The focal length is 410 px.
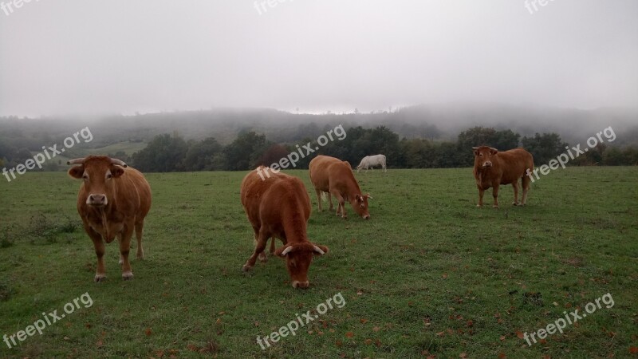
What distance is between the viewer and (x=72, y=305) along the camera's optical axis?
7.25 meters

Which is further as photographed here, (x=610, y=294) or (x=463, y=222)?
(x=463, y=222)

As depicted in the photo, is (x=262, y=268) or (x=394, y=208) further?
(x=394, y=208)

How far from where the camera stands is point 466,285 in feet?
26.1

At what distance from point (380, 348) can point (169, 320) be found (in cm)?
338

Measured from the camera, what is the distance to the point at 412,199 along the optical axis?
59.8ft

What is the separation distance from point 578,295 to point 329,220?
27.4ft

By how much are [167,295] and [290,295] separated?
230 centimetres

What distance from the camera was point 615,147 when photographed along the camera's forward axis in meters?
52.4

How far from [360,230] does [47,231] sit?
956 cm

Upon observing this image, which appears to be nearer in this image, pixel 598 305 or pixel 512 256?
pixel 598 305

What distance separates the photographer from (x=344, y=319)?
663 cm

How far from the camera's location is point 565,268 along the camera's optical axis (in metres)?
8.76

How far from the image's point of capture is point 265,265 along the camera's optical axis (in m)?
9.51

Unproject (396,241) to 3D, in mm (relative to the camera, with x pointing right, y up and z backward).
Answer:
(2110, -1677, -11211)

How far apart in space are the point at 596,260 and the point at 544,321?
397 cm

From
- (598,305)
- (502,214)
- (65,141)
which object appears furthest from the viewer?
(65,141)

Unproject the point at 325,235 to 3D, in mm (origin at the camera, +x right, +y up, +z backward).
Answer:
(200, -1662, -12211)

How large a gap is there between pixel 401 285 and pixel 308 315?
2.19 metres

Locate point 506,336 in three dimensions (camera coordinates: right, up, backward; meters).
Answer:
(2.78, -2.32, -6.11)

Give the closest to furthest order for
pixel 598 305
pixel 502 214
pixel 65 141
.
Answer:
pixel 598 305
pixel 502 214
pixel 65 141

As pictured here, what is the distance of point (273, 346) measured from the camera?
5855 millimetres

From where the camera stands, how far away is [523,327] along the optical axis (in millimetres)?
6348
